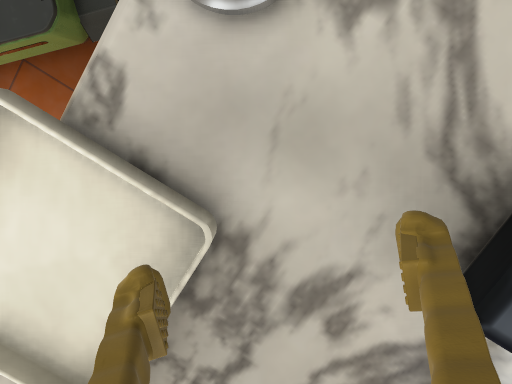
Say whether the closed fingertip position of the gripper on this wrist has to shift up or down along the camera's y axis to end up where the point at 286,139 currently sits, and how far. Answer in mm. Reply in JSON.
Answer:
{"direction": "up", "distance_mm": 57}

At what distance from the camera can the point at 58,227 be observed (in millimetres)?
211

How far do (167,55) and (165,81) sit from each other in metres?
0.012

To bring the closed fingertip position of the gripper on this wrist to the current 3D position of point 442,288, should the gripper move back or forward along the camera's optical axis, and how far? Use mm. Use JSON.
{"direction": "back", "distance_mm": 62}

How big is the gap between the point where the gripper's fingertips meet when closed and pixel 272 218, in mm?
40

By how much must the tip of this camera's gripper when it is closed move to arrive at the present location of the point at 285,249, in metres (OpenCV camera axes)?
(0.006, -0.001, 0.040)

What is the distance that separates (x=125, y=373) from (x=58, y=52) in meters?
1.099

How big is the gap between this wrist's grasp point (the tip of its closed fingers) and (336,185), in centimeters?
5.6

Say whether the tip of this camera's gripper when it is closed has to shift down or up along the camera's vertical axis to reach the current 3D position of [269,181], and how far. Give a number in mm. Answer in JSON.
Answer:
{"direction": "up", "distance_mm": 36}

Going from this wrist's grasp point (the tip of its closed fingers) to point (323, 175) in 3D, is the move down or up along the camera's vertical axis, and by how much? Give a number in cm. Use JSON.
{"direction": "up", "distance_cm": 3.9}

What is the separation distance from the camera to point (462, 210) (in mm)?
201

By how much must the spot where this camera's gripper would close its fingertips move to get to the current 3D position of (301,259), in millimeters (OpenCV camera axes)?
(14, 4, 41)

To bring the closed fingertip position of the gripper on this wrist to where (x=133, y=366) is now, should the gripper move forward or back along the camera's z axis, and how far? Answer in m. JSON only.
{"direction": "back", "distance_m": 0.060}

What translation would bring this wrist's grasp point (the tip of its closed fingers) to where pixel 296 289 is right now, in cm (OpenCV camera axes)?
(1.2, 2.1, 4.4)

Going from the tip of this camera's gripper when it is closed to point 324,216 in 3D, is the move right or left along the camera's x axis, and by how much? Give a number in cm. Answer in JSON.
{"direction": "right", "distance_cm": 2.5}

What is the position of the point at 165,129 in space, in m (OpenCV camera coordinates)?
(-0.045, -0.031, 0.200)

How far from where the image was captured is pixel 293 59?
19.0 cm

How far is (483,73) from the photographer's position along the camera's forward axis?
187mm

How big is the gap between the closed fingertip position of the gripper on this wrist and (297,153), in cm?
5.9

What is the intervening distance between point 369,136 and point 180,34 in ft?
0.336
